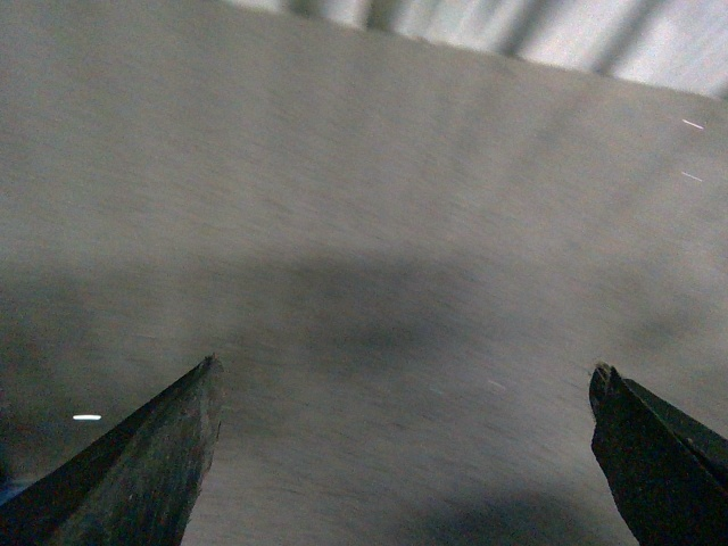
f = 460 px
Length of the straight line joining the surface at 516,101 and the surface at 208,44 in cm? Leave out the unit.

37.4

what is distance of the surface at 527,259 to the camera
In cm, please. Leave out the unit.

43.6

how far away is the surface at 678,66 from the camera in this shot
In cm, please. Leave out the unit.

63.6

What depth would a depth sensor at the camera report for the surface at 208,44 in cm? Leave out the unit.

46.8

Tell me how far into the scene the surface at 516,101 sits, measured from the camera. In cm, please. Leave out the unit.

57.9

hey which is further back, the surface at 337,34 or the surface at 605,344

surface at 337,34

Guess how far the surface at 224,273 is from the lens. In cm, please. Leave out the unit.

32.7

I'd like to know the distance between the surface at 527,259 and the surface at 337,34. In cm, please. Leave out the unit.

37.2

